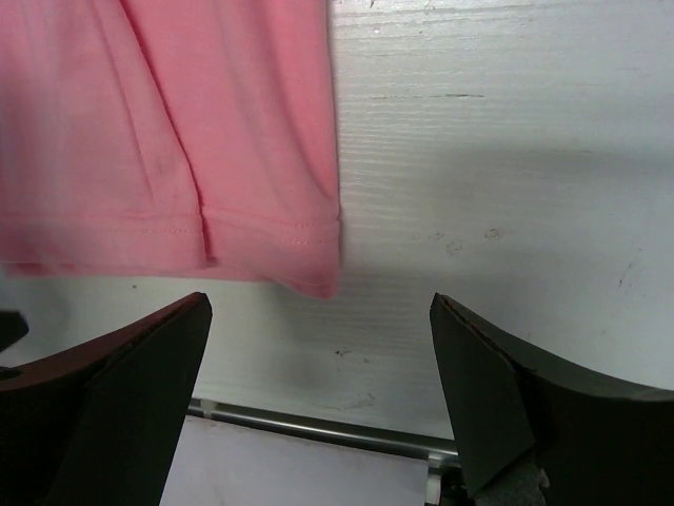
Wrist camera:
Query: Approach-axis distance from fingertips to the pink cloth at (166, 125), please. Measure in m. Digits only.
Result: 0.066
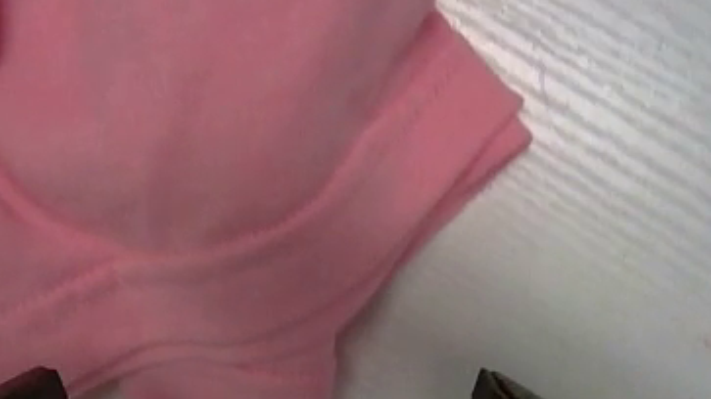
Query: Approach-axis distance from fingertips to the pink cloth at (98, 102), please. Measure in m. Digits only.
Result: 0.044
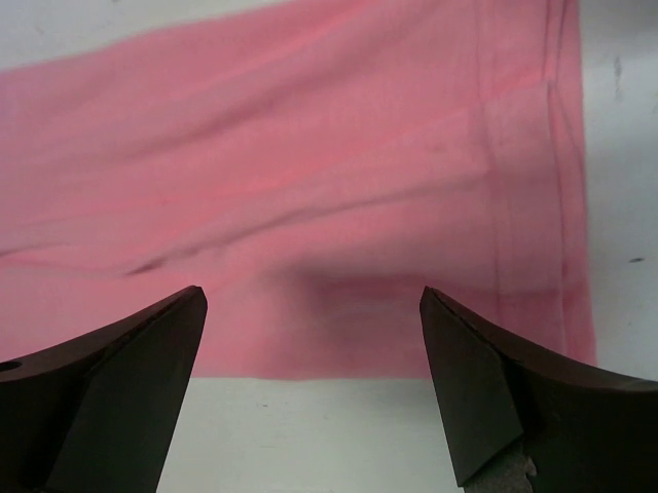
Query: Approach-axis distance from fingertips to the pink cloth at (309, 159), please. Measure in m. Digits only.
Result: 0.071
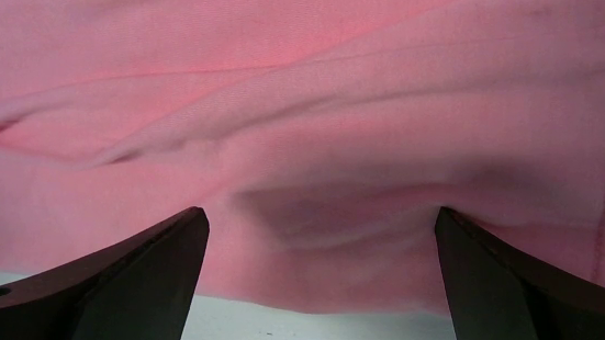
Query: Approach-axis distance from fingertips to the pink cloth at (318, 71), please. Measure in m. Digits only.
Result: 0.031
